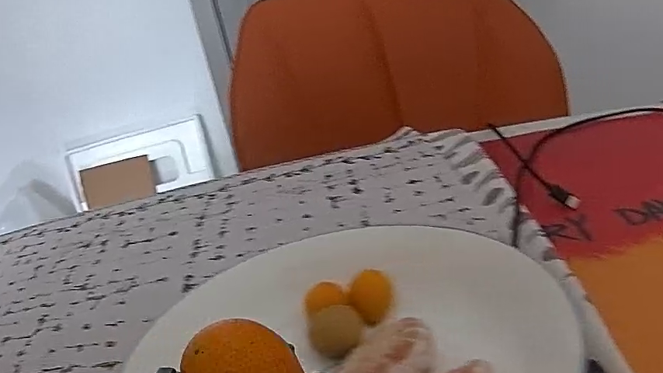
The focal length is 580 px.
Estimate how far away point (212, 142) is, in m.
1.80
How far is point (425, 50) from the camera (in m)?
0.77
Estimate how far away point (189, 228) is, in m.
0.48
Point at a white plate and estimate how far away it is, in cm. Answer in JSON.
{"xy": [487, 301], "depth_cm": 26.2}
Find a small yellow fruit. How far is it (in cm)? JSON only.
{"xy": [336, 329], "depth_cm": 27.6}
